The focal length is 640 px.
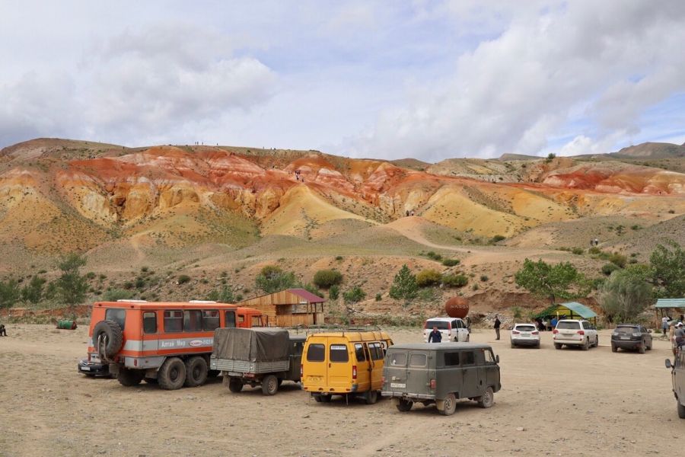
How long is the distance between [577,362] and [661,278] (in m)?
32.0

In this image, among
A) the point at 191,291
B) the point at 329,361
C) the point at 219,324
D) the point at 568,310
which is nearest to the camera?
the point at 329,361

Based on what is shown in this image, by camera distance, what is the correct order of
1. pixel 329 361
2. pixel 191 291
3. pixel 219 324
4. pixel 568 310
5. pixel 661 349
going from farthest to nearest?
pixel 191 291 > pixel 568 310 > pixel 661 349 > pixel 219 324 > pixel 329 361

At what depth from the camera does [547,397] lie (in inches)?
728

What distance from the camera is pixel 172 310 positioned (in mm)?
20672

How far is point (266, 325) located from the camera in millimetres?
27203

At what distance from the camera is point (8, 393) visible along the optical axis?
61.4 feet

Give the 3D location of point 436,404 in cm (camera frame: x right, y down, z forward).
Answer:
(230, 432, 1565)

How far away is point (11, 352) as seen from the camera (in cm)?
2962

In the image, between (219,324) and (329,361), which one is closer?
(329,361)

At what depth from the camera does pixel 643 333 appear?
3197 centimetres

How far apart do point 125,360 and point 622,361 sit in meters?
20.8

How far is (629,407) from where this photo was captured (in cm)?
1650

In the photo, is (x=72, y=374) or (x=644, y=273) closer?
(x=72, y=374)

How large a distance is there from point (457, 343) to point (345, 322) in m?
38.2

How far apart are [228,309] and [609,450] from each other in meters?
14.3

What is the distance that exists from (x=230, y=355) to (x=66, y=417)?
5408 millimetres

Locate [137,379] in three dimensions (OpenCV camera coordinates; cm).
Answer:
(-681, 502, 2122)

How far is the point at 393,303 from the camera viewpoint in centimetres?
6794

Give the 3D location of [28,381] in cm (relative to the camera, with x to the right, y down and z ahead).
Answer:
(-1045, 508, 2125)

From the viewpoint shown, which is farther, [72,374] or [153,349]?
[72,374]

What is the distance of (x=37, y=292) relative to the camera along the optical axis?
74750 millimetres

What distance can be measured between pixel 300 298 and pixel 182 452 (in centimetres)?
3816
